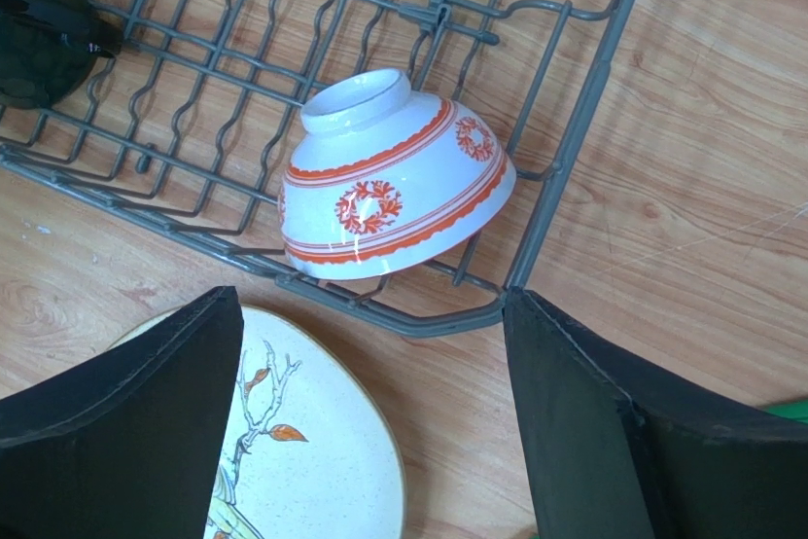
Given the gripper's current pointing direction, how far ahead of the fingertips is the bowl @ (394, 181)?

3.6 in.

